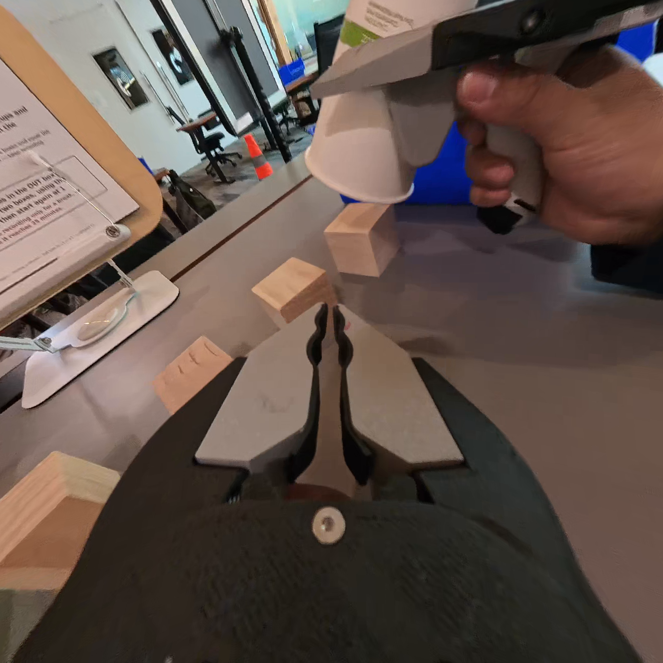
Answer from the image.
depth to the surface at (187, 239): 54.9 centimeters.
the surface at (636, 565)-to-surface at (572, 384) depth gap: 4.8 centimeters.
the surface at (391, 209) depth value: 26.2 centimeters.
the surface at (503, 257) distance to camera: 23.6 centimeters.
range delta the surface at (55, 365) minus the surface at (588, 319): 20.3 centimeters.
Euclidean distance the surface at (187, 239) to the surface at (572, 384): 61.3 centimeters.
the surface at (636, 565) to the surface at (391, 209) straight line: 26.4 centimeters.
